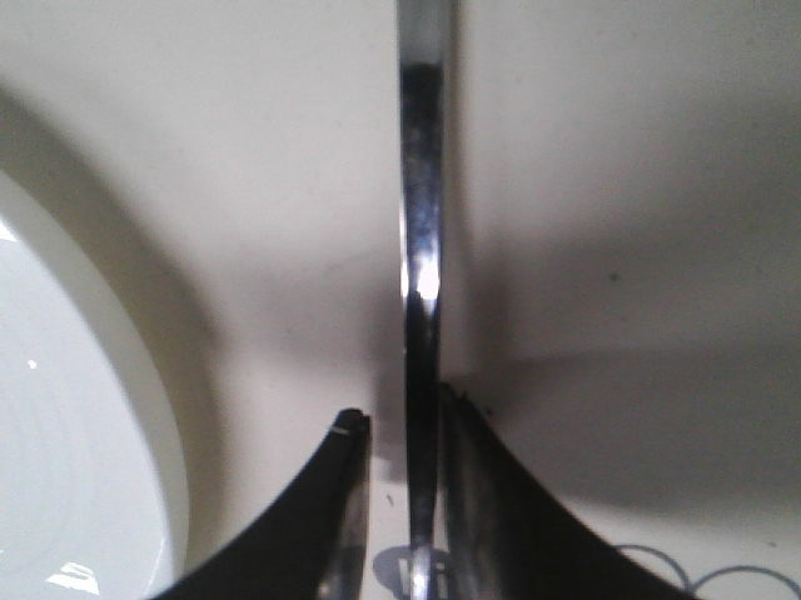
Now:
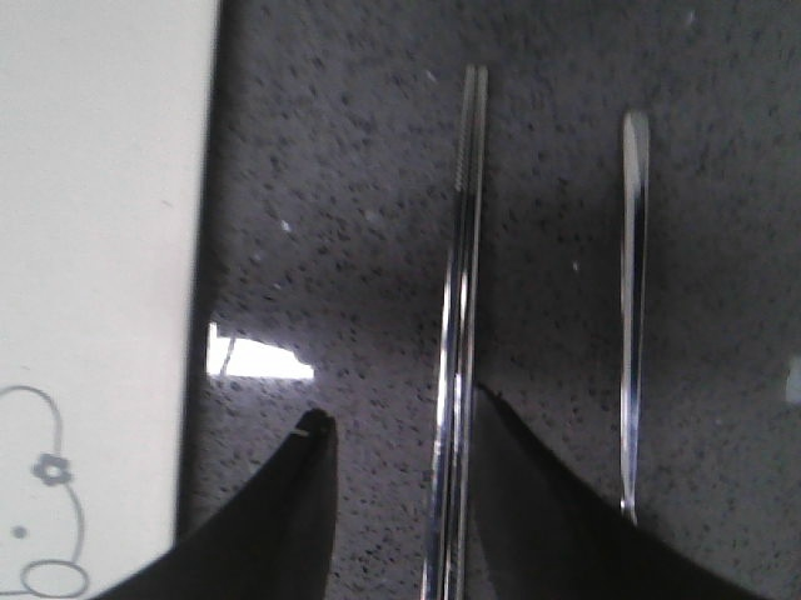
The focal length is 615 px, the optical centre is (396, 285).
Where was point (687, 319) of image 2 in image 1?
out of view
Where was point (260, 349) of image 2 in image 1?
out of view
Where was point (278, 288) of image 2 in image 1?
out of view
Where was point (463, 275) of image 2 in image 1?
out of view
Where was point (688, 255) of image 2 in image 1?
out of view
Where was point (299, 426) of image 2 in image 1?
on the gripper
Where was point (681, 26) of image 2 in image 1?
out of view
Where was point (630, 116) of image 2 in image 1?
out of view
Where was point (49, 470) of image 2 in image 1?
out of view
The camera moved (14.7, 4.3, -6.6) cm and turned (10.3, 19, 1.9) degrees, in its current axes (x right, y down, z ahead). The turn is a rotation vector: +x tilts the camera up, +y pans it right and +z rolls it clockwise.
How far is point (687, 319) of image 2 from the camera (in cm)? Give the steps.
In image 1: out of view, so can't triangulate
Estimated depth ≈ 20.8 cm
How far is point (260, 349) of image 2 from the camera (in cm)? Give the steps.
In image 1: out of view, so can't triangulate
Estimated depth ≈ 19.7 cm
